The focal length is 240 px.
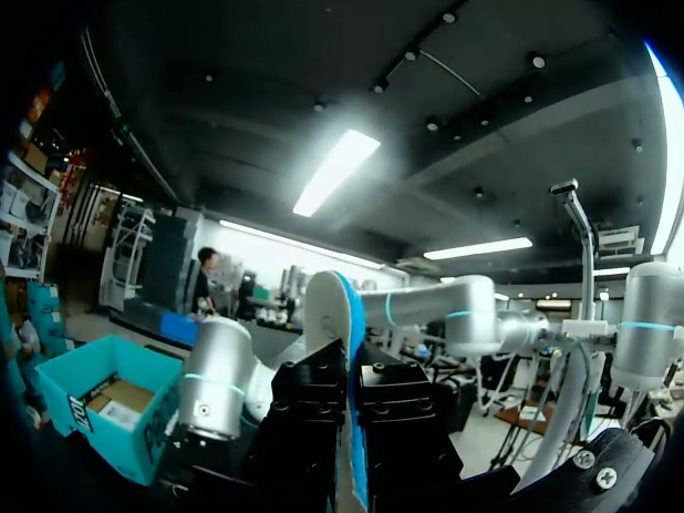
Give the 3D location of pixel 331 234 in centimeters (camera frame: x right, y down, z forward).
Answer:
(-22.4, -47.2, 499.8)

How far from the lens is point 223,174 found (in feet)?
12.30

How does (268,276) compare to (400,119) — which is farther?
(268,276)

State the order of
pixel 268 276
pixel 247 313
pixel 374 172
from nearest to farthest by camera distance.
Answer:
pixel 374 172 < pixel 247 313 < pixel 268 276

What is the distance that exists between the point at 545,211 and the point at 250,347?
13.312 ft

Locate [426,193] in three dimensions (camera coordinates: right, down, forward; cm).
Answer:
(115.9, -87.2, 299.6)

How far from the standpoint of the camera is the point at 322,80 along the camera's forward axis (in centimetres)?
177.5

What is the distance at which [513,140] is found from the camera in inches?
56.92

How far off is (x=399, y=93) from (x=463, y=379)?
2.81 metres

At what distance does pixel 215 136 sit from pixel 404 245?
4394mm

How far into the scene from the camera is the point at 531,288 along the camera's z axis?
4.50 metres

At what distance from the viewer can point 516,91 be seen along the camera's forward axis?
1181mm

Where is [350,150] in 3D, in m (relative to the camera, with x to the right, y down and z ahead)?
(0.063, -0.862, 1.765)

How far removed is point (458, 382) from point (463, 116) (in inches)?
101.32

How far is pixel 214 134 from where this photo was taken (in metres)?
2.70

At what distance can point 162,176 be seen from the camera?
11.043 feet

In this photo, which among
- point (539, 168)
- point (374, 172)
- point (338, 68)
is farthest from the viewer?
point (374, 172)

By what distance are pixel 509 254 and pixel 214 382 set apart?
5.50 m

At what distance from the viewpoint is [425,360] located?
2.06 m

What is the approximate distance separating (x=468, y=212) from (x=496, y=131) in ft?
6.50

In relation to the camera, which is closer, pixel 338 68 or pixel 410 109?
pixel 338 68

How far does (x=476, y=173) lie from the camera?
2448mm

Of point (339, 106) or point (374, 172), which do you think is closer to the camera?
point (339, 106)
